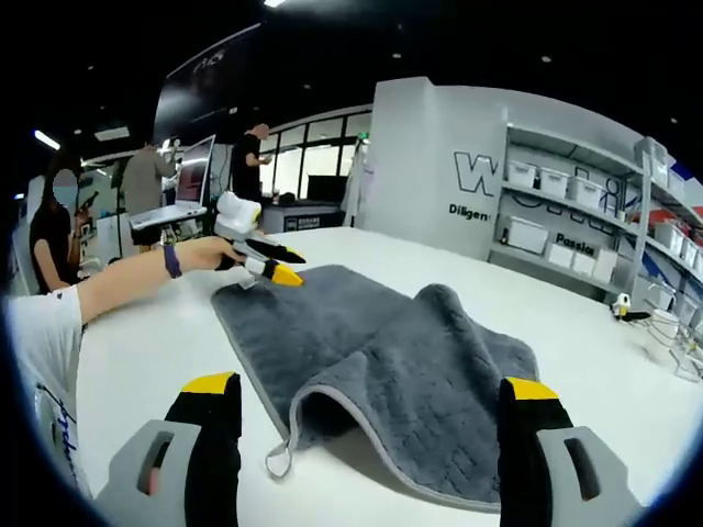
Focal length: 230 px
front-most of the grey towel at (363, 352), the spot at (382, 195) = The grey towel at (363, 352).
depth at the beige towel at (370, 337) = No beige towel in this image.
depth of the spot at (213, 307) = 339 millimeters.
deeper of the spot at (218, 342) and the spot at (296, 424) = The spot at (218, 342).
